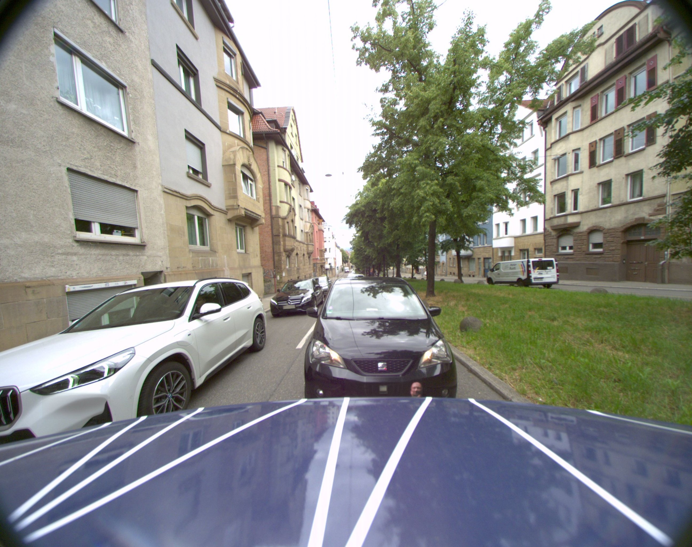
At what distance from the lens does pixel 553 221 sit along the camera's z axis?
21.5m

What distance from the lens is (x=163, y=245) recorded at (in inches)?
338

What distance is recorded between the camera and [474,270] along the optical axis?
37.7 metres

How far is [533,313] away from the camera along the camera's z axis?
21.5 feet

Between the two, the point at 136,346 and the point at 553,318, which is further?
the point at 553,318

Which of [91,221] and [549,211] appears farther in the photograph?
[549,211]

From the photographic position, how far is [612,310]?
6170 millimetres

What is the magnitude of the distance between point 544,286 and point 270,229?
20832mm

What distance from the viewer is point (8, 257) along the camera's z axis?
4.71 metres

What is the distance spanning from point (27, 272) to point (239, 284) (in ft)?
29.7

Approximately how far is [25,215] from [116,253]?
1.97m

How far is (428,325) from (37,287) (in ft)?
25.7

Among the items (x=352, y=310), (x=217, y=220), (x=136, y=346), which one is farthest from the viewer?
(x=217, y=220)

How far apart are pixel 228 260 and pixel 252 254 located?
3271mm

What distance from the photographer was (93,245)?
20.8 ft

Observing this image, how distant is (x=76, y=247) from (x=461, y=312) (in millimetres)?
10748

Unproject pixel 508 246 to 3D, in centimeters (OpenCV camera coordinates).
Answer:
(1832, -332, 2758)

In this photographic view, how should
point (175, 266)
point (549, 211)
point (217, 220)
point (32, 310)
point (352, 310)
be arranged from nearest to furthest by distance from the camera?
point (352, 310) < point (32, 310) < point (175, 266) < point (217, 220) < point (549, 211)

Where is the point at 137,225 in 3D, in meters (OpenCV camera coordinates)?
(-6.58, -1.57, 7.62)

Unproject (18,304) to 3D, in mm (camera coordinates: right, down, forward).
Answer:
(-6438, 557, 4750)

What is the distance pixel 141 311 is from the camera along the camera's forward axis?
338 cm

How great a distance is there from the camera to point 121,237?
746 centimetres

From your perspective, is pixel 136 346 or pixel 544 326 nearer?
pixel 136 346
